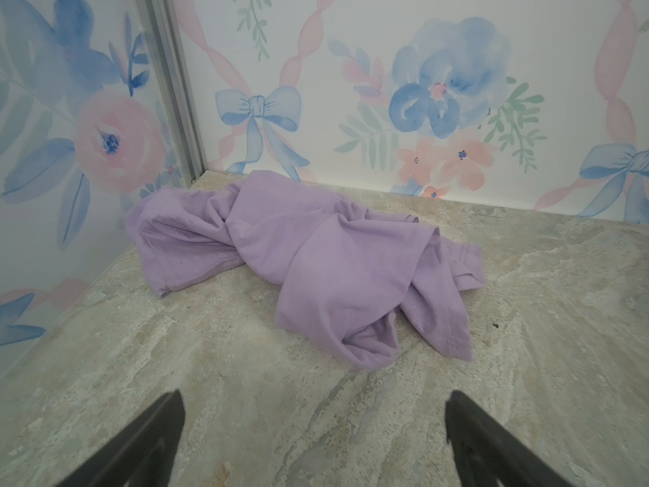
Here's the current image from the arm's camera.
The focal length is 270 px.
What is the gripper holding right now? The gripper isn't holding anything; its jaws are open and empty.
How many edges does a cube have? A cube has 12 edges.
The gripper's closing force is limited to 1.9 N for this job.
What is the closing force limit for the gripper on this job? The closing force limit is 1.9 N.
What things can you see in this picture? There is a crumpled purple piece of fabric on a stone-patterned surface, panels with flowers and bows behind and beside it, and two dark gripper fingers.
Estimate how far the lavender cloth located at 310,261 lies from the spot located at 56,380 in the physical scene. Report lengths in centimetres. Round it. Approximately 22 centimetres.
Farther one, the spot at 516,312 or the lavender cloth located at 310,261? The spot at 516,312.
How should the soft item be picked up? Pinch a raised fold from above with a gentle grip, then lift slowly so it doesn't snag or drag.
